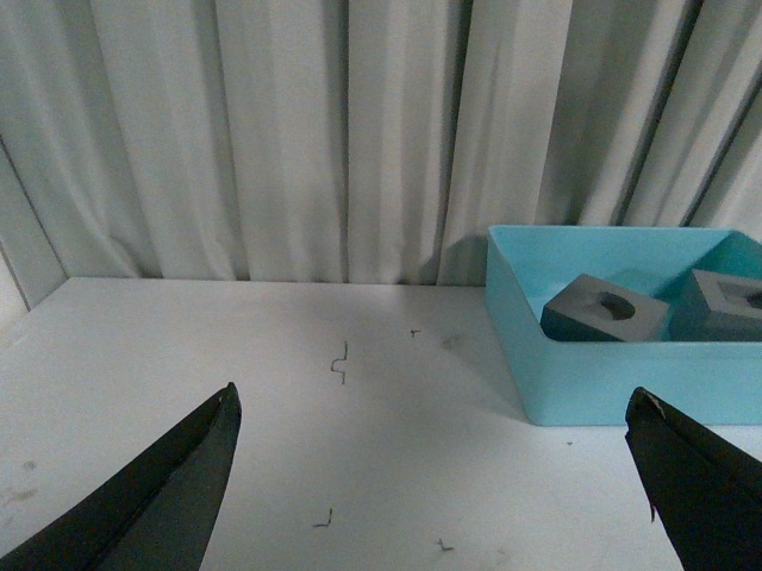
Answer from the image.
The separation between the fingertips and the gray cube @ (593,309) measures 419 millimetres.
Aligning the TCP with the box @ (573,383) requires a shift to the right.
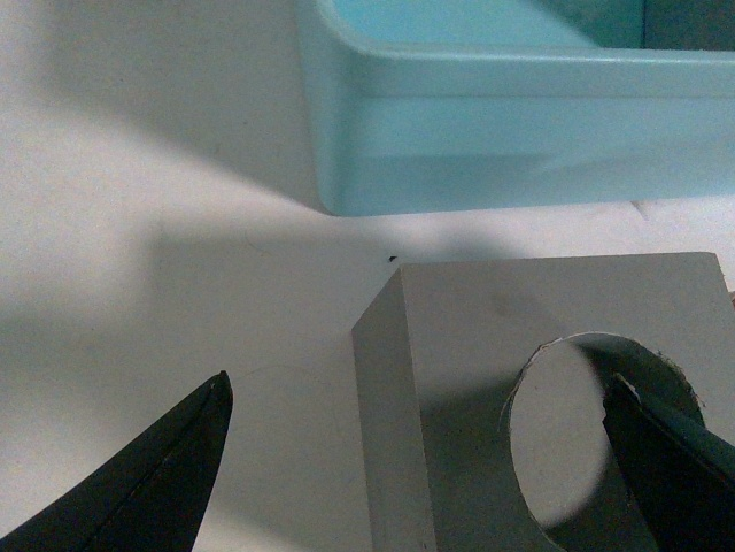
The separation between the fingertips and the box @ (445,342) measures 12 millimetres.
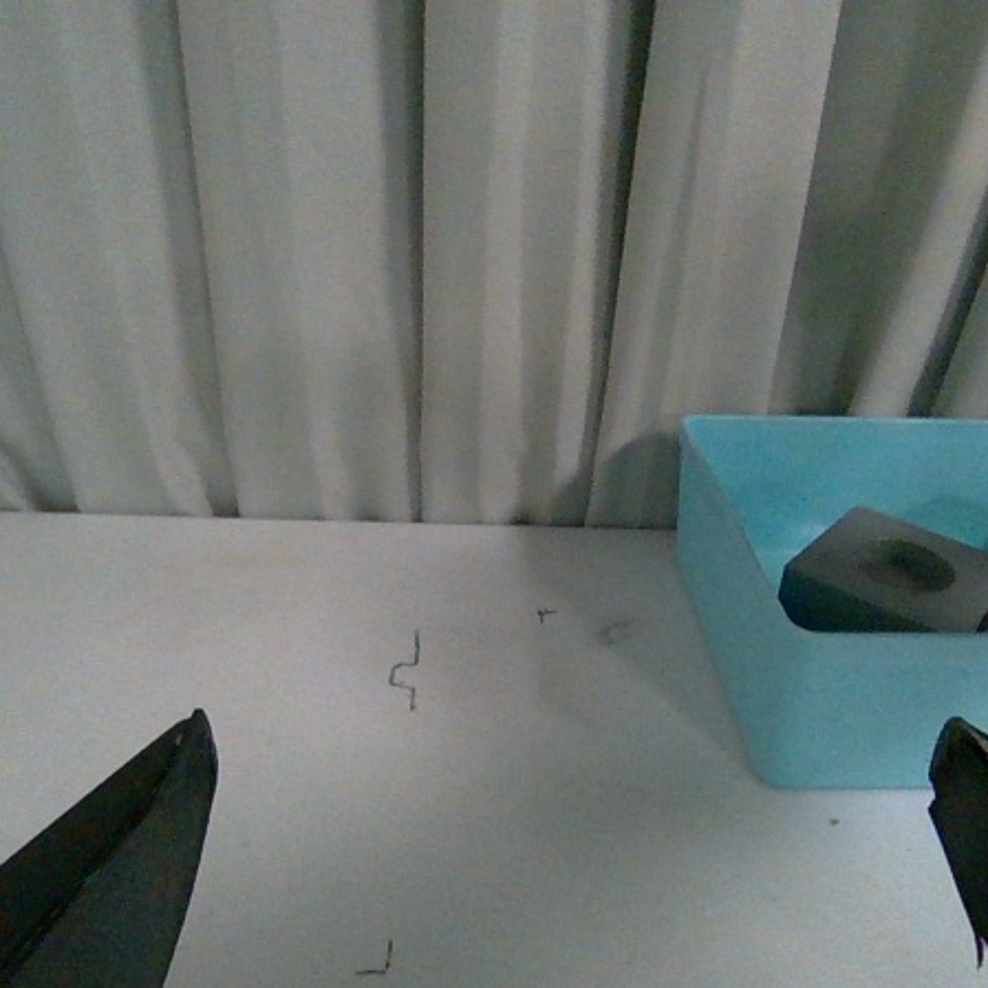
The separation between the fingertips and the gray cube @ (876,574) measures 403 millimetres.
